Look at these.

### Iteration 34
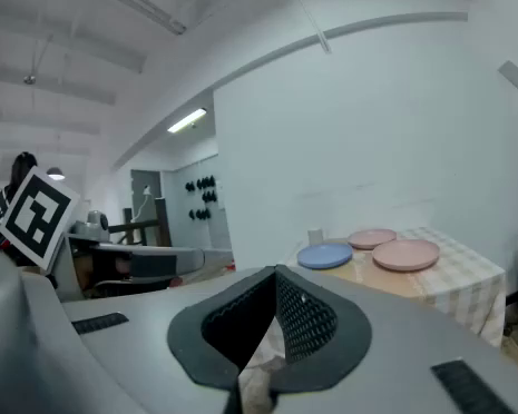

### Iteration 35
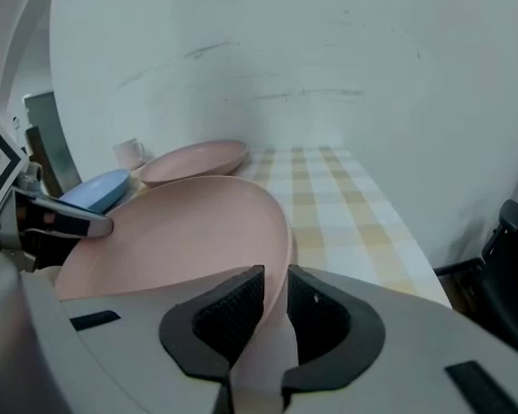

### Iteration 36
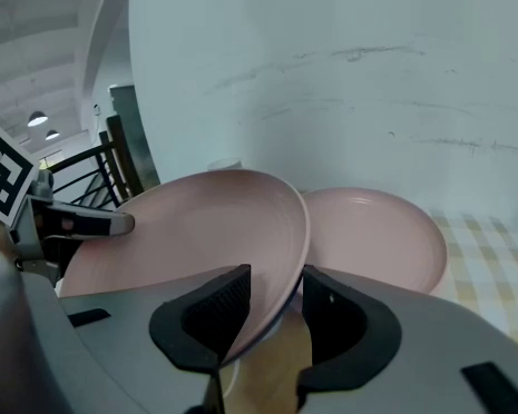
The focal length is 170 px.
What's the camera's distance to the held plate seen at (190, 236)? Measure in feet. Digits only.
0.6
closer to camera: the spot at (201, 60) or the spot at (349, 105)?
spot at (349, 105)
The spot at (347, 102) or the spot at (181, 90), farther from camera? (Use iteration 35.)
spot at (181, 90)
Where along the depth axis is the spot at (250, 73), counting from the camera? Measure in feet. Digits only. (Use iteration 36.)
1.0
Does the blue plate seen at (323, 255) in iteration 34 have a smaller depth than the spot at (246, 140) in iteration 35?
No
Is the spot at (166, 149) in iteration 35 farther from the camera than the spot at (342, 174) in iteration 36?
Yes
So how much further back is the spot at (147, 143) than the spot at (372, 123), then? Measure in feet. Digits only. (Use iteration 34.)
5.1
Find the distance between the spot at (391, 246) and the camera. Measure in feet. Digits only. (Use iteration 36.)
0.7
